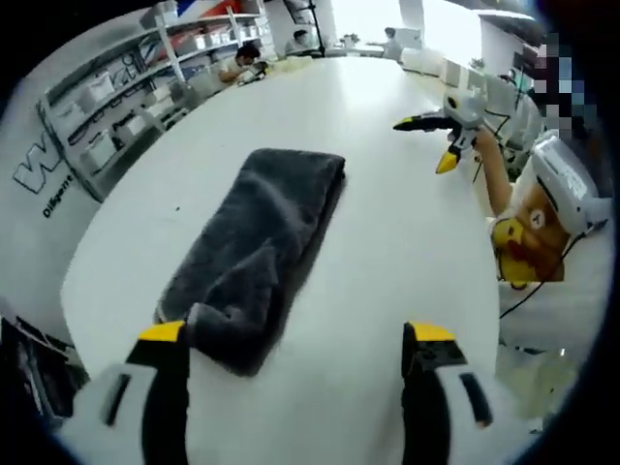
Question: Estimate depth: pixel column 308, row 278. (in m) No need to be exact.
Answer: 0.25

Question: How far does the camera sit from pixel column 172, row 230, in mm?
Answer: 345

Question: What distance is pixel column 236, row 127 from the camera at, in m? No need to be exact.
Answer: 0.57

